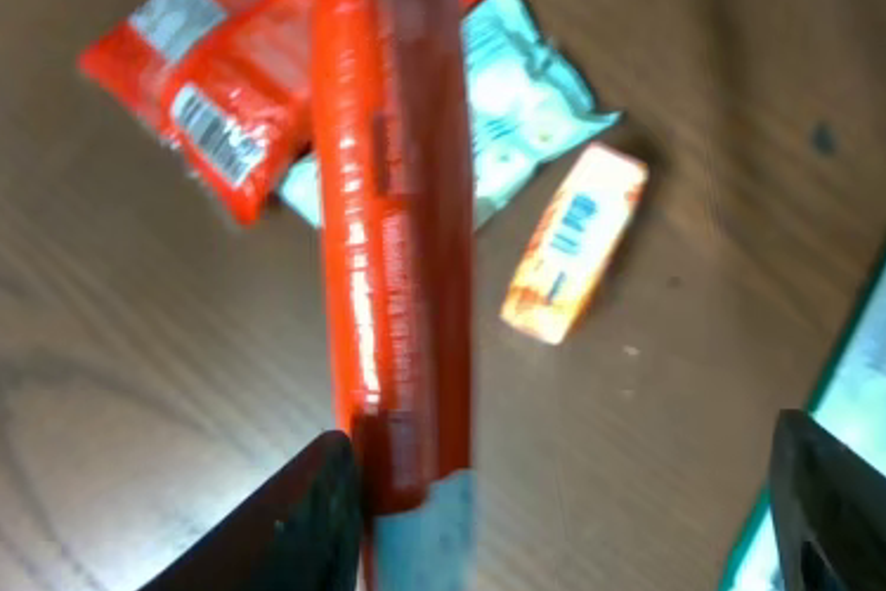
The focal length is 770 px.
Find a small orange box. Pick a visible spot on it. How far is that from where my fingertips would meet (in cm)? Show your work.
Where the fingertips would meet: pixel (543, 488), depth ≈ 9.5 cm
Small orange box: pixel (591, 209), depth ≈ 28.7 cm
Forward = object depth − fingertip depth = 28.7 − 9.5 = 19.2 cm
Right of the fingertips ≈ 1.8 cm
Down from the fingertips ≈ -3.4 cm
Total distance = √(forward² + right² + down²) = √(19.2² + 1.8² + (-3.4)²) = 19.6 cm
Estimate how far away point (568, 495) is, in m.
0.32
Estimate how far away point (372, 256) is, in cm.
10.1
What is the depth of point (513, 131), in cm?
32.2
